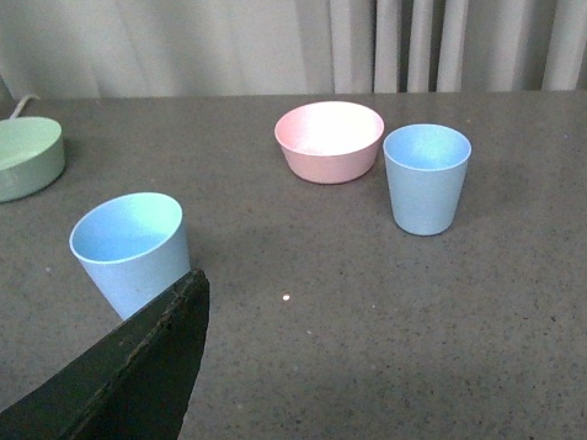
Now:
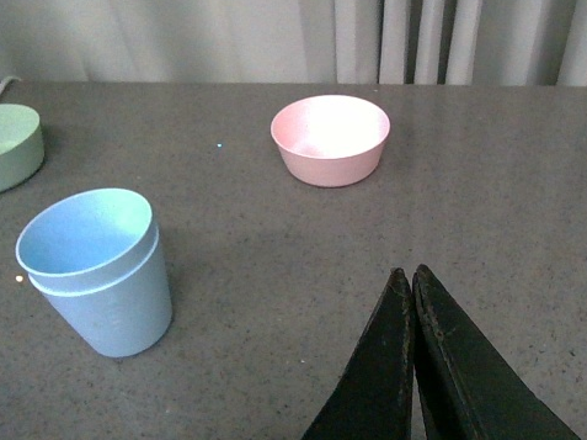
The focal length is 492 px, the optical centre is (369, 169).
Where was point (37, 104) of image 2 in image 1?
[57, 117]
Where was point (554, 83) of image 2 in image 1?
[538, 88]
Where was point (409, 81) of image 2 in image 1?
[402, 90]
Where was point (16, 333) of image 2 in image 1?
[48, 315]
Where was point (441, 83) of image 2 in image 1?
[432, 90]
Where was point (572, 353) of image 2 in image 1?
[553, 318]
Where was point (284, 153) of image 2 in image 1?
[288, 153]
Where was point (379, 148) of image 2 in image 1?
[375, 146]
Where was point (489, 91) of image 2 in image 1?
[477, 97]
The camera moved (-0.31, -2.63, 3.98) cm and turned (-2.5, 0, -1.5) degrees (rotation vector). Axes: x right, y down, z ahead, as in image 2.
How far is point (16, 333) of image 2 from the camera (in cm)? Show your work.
Match in image 1: (48, 315)
Lens distortion: small
Without the rotation = (48, 315) rotated by (2.5, 0, 1.5) degrees = (48, 284)
Parallax in y = 284 − 333 = -49 px
Pixels from centre = 284 − 169 = 115 px
Depth = (focal length × move down − pixels from centre × move ahead) / parallax = (492 × (-2.63) − 115 × 3.98) / (-49) = (-1293.96 − 457.7) / (-49) = -1751.66 / (-49) = 35.7 cm
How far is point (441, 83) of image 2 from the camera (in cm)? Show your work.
Match in image 1: (432, 90)
Lens distortion: small
Without the rotation = (432, 90) rotated by (2.5, 0, 1.5) degrees = (435, 70)
Parallax in y = 70 − 83 = -13 px
Pixels from centre = 70 − 169 = -99 px
Depth = (focal length × move down − pixels from centre × move ahead) / parallax = (492 × (-2.63) − (-99) × 3.98) / (-13) = (-1293.96 − (-394.02)) / (-13) = -899.94 / (-13) = 69.2 cm
